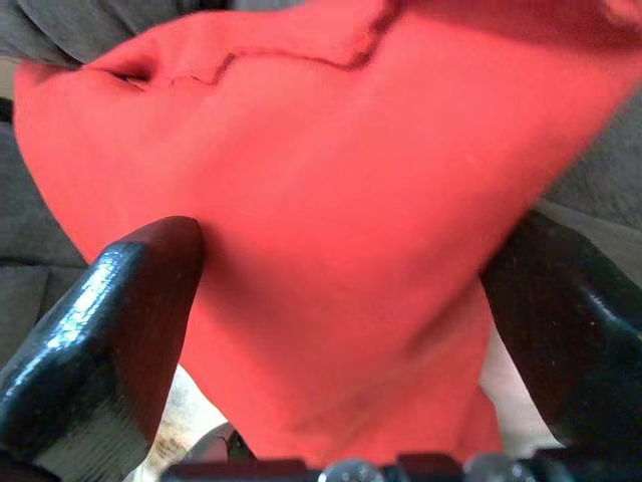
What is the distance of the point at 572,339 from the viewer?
0.07 m

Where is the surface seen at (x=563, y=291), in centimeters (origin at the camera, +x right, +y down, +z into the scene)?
(4.0, 0.9, 6.6)

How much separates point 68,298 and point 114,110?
0.296 ft

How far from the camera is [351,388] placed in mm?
107

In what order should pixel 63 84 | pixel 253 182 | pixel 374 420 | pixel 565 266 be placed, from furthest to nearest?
pixel 63 84
pixel 374 420
pixel 253 182
pixel 565 266

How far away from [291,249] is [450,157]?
38 millimetres

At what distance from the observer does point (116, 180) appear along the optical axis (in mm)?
130

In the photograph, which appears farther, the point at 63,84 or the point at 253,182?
the point at 63,84

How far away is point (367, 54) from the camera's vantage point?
7.6 centimetres

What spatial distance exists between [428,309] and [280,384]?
49 mm

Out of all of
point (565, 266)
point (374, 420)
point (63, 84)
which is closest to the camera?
point (565, 266)

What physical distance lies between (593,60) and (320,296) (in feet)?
0.21

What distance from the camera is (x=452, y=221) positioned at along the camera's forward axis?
74mm

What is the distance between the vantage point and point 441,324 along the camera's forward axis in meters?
0.09

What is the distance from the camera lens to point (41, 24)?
0.579 feet

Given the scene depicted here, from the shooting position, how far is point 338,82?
8.1 centimetres

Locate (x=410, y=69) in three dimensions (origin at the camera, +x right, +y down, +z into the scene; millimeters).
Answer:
(17, -29, 72)

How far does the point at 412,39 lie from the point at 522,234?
4.1cm

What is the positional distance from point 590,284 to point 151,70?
0.13 metres

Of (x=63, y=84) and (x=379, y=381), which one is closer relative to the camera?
(x=379, y=381)

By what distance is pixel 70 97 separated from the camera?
0.535 feet

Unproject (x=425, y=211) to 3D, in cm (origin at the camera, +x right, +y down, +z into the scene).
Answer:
(2.0, -0.4, 7.4)

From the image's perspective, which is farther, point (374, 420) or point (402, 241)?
point (374, 420)
